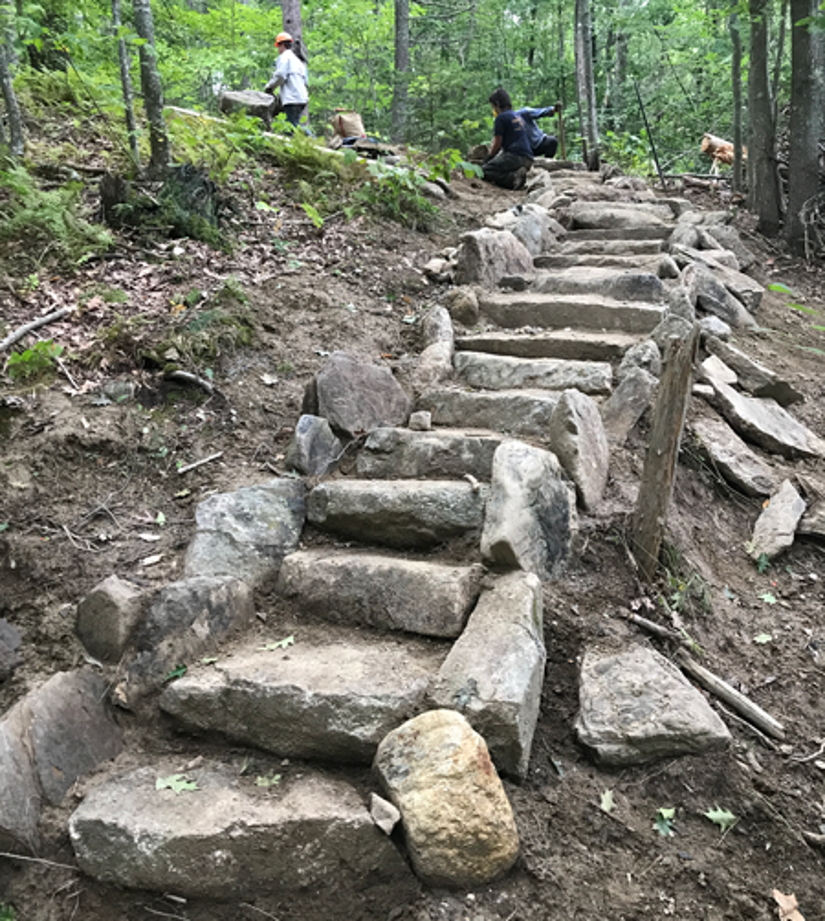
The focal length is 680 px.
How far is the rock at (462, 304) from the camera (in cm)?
587.5
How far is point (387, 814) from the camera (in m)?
2.312
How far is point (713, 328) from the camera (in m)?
5.930
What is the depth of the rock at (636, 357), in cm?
470.3
